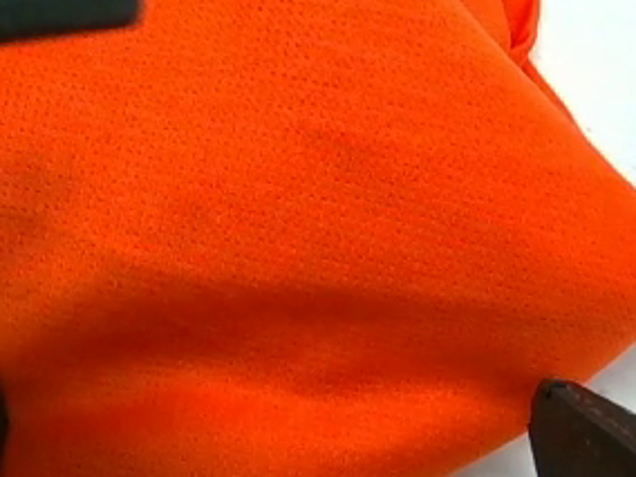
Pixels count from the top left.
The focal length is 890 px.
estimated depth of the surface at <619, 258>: 147 millimetres.
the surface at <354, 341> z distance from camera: 144 millimetres.
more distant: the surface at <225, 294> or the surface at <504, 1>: The surface at <504, 1>.
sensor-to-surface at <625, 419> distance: 119 millimetres.
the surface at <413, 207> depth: 141 millimetres.
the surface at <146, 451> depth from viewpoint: 140 millimetres.
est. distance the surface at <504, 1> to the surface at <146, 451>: 119 millimetres.
